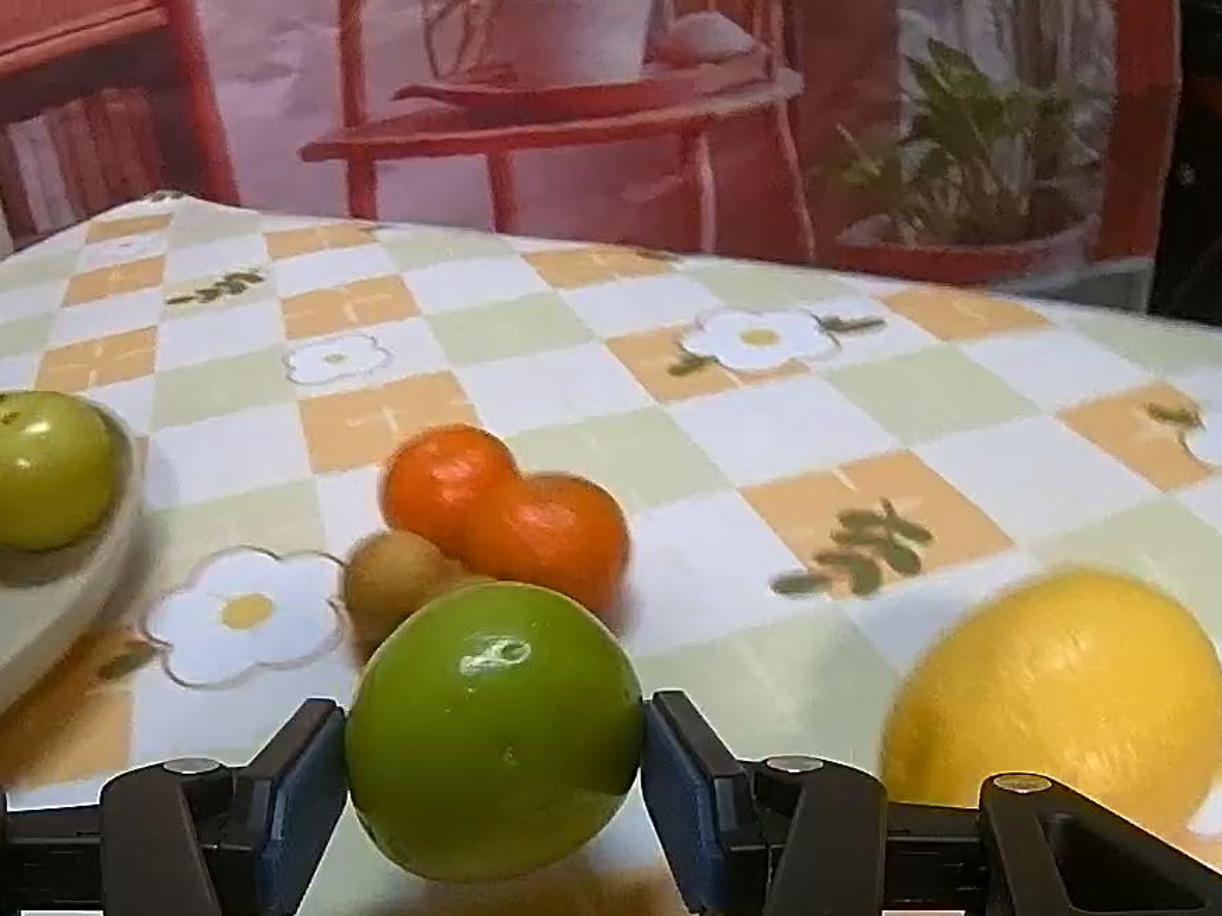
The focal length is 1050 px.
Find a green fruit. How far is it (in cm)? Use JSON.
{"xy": [495, 735], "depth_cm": 12.7}
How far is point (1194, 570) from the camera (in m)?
0.219
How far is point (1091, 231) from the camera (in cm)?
103.6
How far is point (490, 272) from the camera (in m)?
0.448
